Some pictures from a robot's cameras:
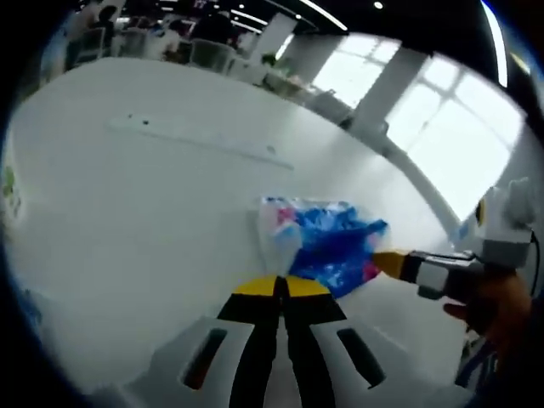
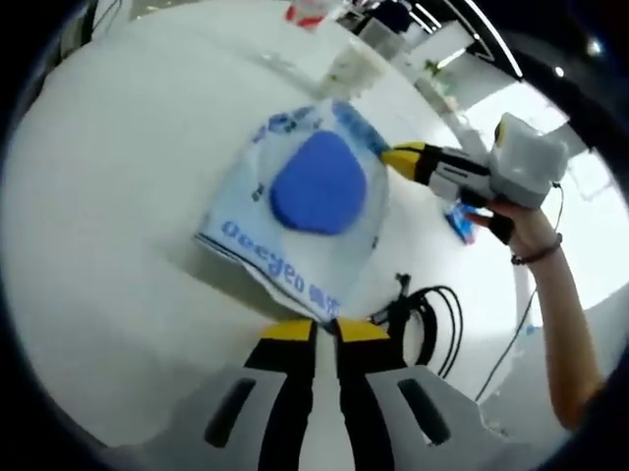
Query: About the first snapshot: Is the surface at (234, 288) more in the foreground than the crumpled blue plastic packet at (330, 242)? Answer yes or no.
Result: Yes.
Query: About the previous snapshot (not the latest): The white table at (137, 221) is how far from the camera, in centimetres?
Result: Approx. 10.2 cm.
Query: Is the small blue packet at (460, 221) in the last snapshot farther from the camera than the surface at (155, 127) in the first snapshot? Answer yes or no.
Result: Yes.
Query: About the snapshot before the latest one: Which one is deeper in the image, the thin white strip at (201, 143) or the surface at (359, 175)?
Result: The surface at (359, 175).
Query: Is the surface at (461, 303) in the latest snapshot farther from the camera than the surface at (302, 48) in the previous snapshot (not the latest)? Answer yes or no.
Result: No.
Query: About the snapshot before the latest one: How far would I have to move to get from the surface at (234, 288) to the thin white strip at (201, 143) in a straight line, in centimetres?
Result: Approx. 17.5 cm.
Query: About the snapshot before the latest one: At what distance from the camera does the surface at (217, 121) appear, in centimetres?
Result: Approx. 26.5 cm.
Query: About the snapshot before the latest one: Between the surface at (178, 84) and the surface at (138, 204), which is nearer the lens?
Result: The surface at (138, 204).
